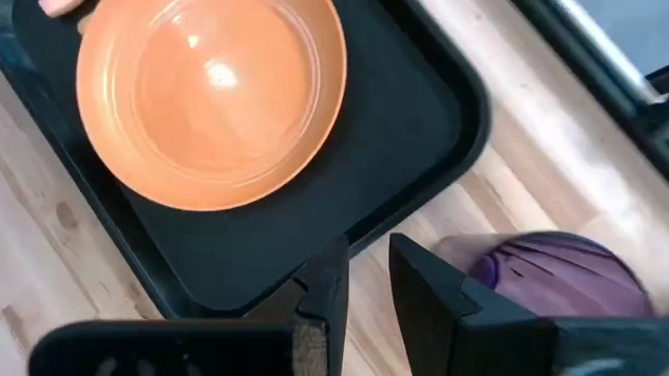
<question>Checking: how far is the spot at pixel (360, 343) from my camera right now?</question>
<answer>approx. 31 centimetres</answer>
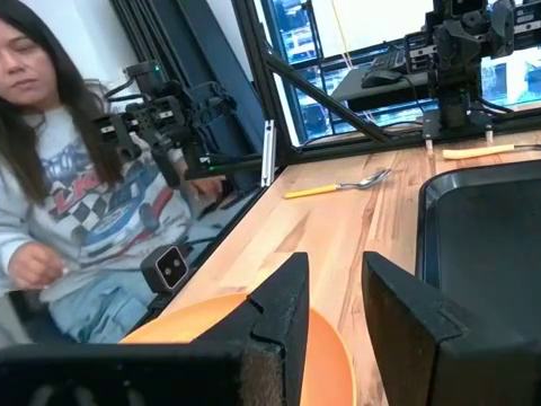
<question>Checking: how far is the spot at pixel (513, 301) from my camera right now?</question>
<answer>approx. 30 centimetres</answer>
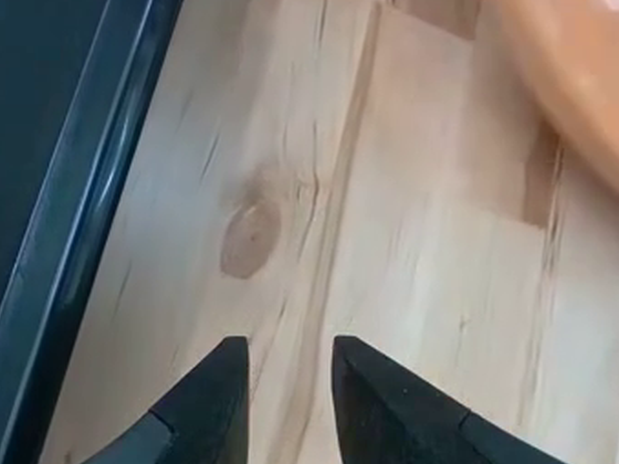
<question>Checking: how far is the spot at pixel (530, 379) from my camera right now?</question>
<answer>approx. 22 centimetres</answer>
